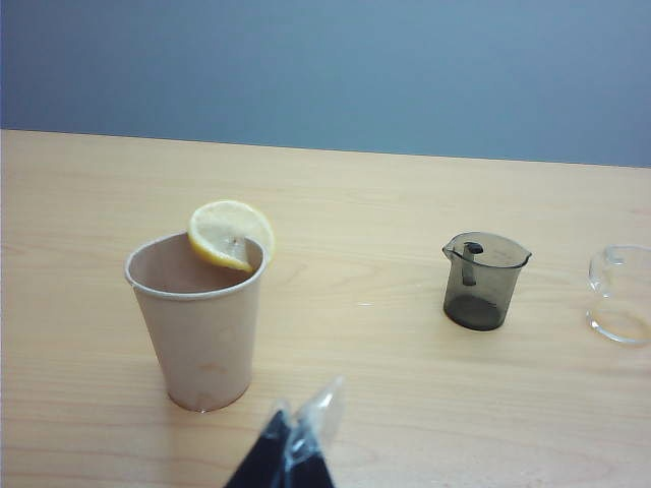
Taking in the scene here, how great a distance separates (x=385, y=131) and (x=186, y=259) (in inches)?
20.48

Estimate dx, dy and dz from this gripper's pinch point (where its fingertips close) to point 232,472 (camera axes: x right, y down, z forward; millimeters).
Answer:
(-45, 84, 153)

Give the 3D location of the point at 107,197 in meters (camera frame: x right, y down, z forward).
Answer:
(-0.266, -0.056, 0.543)

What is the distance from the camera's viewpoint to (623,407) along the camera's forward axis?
0.304 meters

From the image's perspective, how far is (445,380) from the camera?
31.7 centimetres

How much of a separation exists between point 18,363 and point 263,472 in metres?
0.306

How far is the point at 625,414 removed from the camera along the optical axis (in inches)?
11.77

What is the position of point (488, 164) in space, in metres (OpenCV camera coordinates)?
(0.247, -0.130, 0.740)

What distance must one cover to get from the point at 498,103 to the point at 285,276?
0.483 meters

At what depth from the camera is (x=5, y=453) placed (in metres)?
0.249

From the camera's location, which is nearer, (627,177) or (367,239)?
(367,239)

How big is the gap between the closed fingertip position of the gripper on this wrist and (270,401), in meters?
0.208

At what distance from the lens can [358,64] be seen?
687 mm

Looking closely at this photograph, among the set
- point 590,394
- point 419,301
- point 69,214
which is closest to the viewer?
point 590,394

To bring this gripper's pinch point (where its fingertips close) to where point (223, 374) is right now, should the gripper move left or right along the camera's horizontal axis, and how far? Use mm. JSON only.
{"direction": "left", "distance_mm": 56}

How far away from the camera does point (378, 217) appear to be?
1.775 feet

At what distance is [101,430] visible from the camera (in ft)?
0.874

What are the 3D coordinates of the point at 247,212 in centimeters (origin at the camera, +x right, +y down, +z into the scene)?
(-5.7, -2.1, 30.6)

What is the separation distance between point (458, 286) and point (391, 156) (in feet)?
1.403

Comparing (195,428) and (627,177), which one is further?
(627,177)

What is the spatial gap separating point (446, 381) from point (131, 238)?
1.085 feet

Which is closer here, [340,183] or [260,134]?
[340,183]

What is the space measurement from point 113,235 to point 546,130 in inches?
25.16

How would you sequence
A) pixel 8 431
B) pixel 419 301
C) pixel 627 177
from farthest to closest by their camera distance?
pixel 627 177
pixel 419 301
pixel 8 431

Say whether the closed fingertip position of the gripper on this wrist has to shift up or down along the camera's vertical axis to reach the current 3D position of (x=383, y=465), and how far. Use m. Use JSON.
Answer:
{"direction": "down", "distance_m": 0.084}

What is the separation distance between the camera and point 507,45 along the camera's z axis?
0.669m

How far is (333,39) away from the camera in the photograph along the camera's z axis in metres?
0.670
